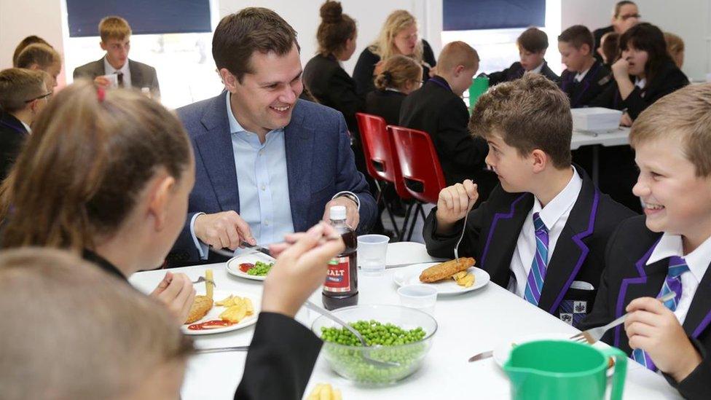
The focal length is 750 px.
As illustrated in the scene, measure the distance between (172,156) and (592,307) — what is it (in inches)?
48.9

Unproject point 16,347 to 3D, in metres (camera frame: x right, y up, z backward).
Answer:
(-0.25, -0.11, -0.54)

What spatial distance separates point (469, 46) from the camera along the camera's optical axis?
4.80 metres

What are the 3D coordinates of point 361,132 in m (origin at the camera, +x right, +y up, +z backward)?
(0.04, 0.47, -5.19)

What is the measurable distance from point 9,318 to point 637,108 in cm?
498

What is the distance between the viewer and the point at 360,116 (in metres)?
5.01

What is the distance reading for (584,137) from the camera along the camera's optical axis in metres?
4.57

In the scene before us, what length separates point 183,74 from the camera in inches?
311

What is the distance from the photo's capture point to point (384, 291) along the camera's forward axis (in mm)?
1917

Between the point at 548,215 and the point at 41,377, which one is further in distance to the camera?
the point at 548,215

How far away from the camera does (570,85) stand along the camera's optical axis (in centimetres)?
613

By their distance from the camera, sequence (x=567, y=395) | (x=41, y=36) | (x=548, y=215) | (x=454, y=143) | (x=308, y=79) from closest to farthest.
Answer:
(x=567, y=395)
(x=548, y=215)
(x=454, y=143)
(x=308, y=79)
(x=41, y=36)

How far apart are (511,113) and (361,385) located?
1084mm

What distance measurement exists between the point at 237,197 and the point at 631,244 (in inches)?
49.7

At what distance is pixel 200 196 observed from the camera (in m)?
2.43

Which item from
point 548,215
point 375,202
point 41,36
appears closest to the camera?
point 548,215

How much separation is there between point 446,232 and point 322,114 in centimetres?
70

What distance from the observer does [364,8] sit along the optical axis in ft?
26.0

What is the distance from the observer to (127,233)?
3.63ft

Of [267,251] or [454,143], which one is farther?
[454,143]

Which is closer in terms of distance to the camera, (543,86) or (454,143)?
(543,86)

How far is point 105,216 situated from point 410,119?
12.0ft

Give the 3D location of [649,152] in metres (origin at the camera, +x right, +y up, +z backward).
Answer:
(0.62, 0.10, -1.60)
